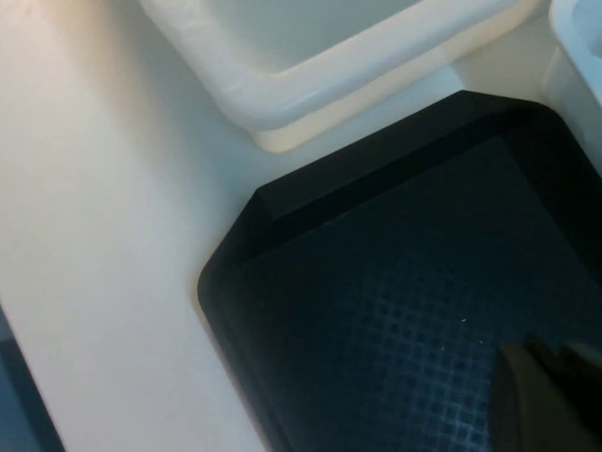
Depth reading at point (x=27, y=311)? Answer: 39.3 cm
Please determine how far apart point (x=468, y=49) and point (x=357, y=120) are. Answer: 10.2 cm
How far apart, point to point, are point (x=560, y=118) and point (x=106, y=294)? Answer: 35.3 cm
Point (x=340, y=289) is how far from the camera? Answer: 39.9 cm
Please report the distance between the lens and point (x=357, y=120). Answer: 43.2 cm
Compute the depth of point (x=468, y=49) in camera coordinates. Answer: 43.6 cm
Quick check: how far is point (x=340, y=289) from point (x=27, y=311)? Answer: 21.1 cm
